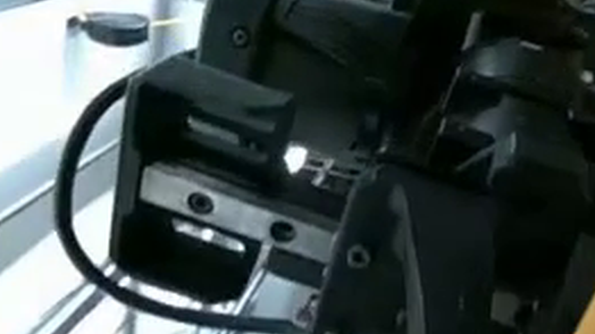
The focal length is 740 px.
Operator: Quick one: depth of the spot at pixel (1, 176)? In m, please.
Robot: 4.093
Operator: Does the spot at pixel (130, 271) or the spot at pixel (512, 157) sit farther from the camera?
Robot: spot at pixel (130, 271)
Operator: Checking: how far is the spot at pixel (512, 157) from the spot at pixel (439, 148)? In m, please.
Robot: 0.017
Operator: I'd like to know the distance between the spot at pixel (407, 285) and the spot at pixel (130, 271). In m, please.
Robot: 0.082
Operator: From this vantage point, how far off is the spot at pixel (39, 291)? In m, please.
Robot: 4.604
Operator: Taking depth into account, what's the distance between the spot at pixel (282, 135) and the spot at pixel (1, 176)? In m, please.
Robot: 4.199
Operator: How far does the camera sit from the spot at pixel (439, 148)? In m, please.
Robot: 0.167
